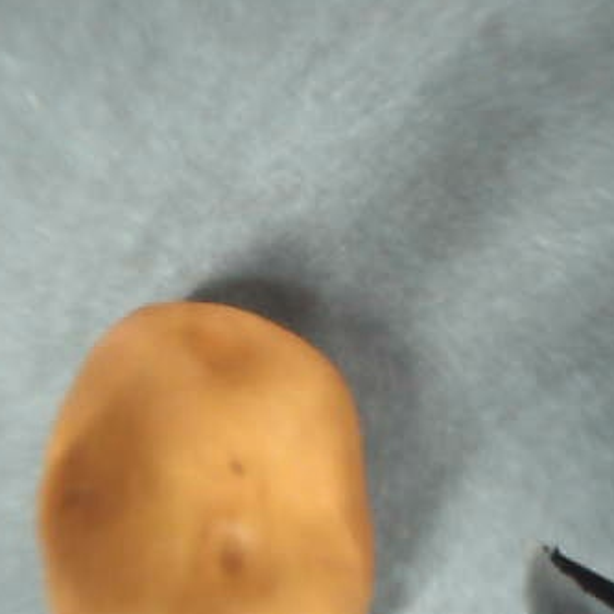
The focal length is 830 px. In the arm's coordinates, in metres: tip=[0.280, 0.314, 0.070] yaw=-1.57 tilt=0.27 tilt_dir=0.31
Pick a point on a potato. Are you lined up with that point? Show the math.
Potato: at (207, 544)
Spot straight below the gripper: (256, 560)
Offset right in the image: about -0.008 m
Offset up in the image: about 0.002 m
Image right, in the arm's axes = (cos(yaw), sin(yaw)) = (cos(-1.57), sin(-1.57)) = (0.001, -1.000)
Image up, in the arm's axes = (-sin(yaw), cos(yaw)) = (1.000, 0.001)
Move = offset right * image right + offset up * image up = -0.008 * (0.001, -1.000) + 0.002 * (1.000, 0.001) = (0.002, 0.008) m
Goal = tip + move = (0.280, 0.314) + (0.002, 0.008) = (0.282, 0.322) m
Length of the move = sqrt(0.002^2 + 0.008^2) = 0.008 m
Lined up (within 0.02 m)? 0.008 < 0.02, so yes
